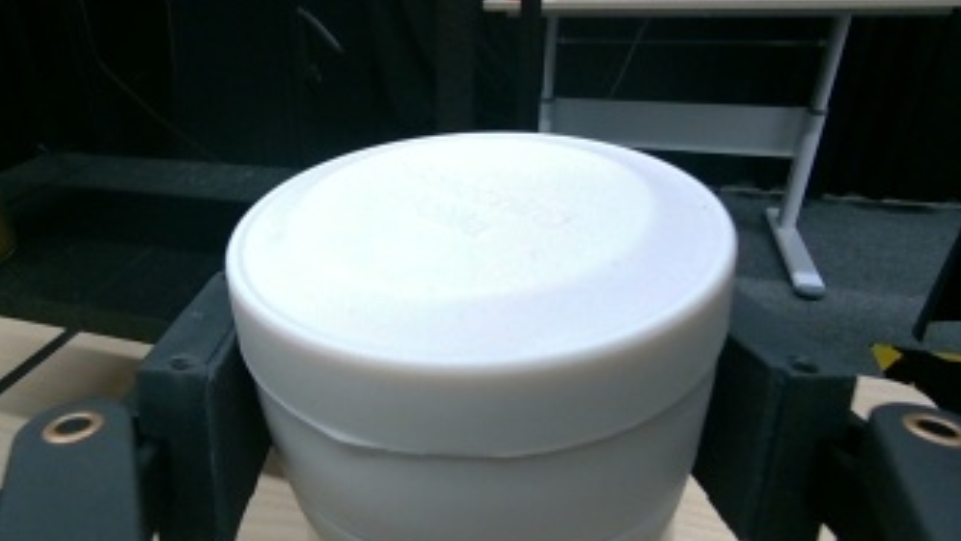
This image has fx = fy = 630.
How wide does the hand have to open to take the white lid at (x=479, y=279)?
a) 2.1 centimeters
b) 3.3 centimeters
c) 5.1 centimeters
c

